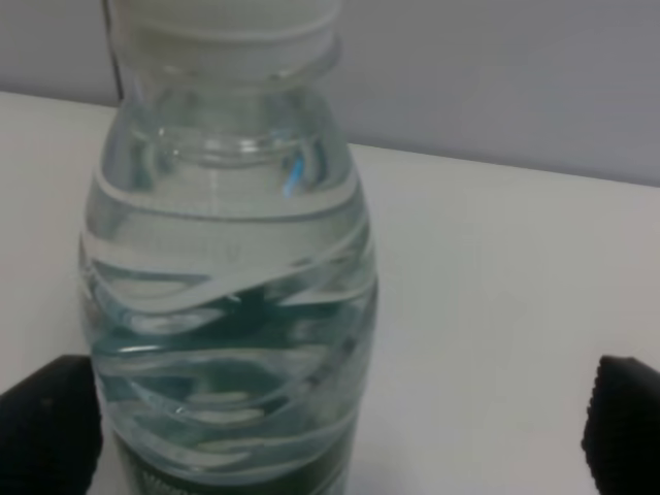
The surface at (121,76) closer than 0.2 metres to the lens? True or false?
False
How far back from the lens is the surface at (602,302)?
0.30 metres
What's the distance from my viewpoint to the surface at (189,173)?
0.35 metres
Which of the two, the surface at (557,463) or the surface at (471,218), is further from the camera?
The surface at (471,218)
